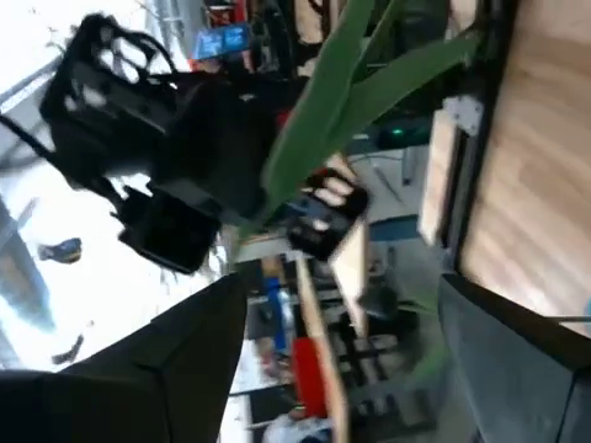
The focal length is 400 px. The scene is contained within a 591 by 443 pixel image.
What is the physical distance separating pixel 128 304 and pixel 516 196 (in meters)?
4.065

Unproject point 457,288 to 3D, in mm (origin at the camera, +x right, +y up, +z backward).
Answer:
(39, -16, -93)

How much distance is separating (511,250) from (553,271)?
0.089m

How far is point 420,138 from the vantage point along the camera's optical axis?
89.12 inches

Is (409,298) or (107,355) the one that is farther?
(409,298)

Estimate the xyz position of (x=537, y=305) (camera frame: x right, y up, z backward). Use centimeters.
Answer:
(35.4, -12.4, -56.5)

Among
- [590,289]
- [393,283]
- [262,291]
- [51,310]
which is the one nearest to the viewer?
[590,289]

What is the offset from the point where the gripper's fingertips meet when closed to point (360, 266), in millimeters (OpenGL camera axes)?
(260, -170, -1563)

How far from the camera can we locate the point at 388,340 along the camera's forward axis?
4149 millimetres

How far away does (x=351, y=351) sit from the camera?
391.6 cm

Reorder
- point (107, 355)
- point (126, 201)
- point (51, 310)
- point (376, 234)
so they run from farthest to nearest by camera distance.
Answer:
point (51, 310)
point (376, 234)
point (126, 201)
point (107, 355)

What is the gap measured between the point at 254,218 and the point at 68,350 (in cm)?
348.1

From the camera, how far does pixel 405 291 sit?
3556mm

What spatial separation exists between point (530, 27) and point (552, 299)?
1.197ft

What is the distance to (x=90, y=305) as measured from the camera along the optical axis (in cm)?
351.2

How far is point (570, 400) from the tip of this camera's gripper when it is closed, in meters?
0.058

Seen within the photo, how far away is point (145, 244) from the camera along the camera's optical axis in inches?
9.45

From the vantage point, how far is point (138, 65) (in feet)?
0.659

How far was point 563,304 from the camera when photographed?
20.15 inches

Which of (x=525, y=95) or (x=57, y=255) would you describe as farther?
(x=57, y=255)

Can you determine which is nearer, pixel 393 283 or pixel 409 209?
pixel 409 209

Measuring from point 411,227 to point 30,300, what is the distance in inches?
99.75

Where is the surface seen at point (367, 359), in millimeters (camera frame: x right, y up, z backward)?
(725, -1388, -3951)

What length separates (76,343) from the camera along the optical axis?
3141 millimetres

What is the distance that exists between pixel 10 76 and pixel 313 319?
119.20 inches

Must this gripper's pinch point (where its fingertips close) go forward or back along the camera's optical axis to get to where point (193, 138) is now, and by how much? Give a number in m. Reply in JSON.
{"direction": "forward", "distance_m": 0.083}

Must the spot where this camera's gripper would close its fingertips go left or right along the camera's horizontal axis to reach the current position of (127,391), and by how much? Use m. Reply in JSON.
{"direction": "left", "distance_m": 0.035}
